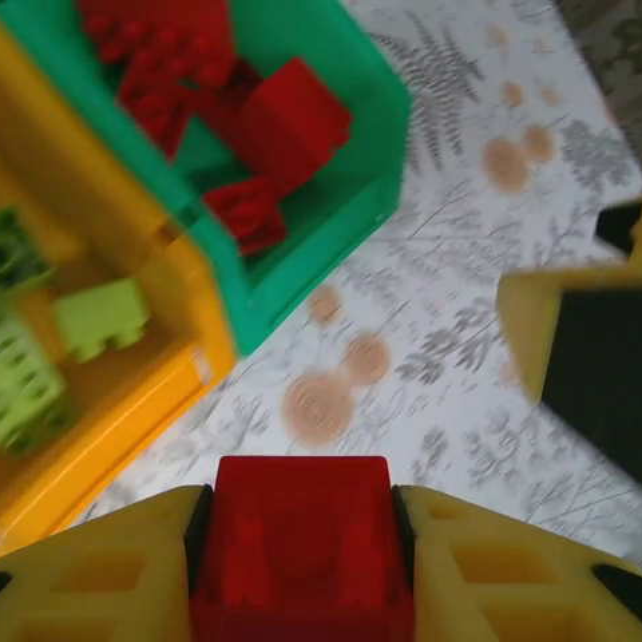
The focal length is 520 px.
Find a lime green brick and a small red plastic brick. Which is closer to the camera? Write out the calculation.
Lime green brick: at (99, 317), depth: about 20.2 cm
Small red plastic brick: at (245, 206), depth: about 24.4 cm
Depths: 20.2 < 24.4
Closer to the camera: lime green brick
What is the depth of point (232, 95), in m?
0.25
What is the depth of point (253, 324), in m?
0.22
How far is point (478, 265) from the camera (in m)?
0.33
